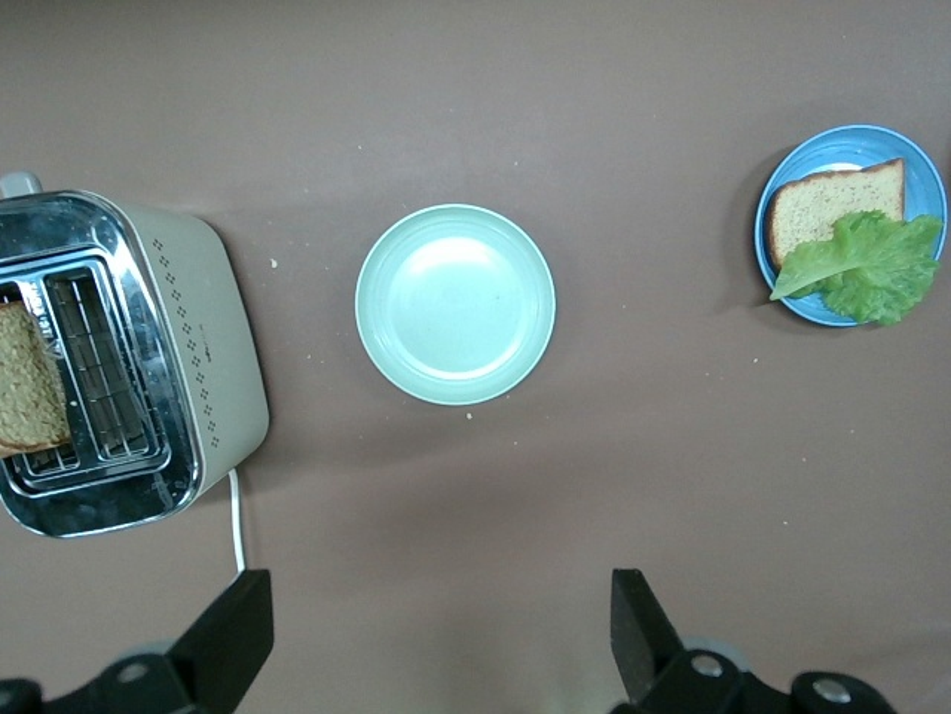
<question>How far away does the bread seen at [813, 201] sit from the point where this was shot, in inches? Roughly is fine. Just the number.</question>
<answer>23</answer>
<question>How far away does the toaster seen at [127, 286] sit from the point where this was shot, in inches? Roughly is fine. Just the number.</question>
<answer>16</answer>
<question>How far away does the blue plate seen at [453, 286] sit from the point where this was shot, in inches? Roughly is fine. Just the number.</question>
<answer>23</answer>
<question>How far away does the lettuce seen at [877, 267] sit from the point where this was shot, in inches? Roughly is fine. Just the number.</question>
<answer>22</answer>
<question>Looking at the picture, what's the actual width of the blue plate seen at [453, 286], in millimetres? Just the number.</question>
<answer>198</answer>
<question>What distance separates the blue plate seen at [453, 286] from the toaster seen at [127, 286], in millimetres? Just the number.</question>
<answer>289</answer>
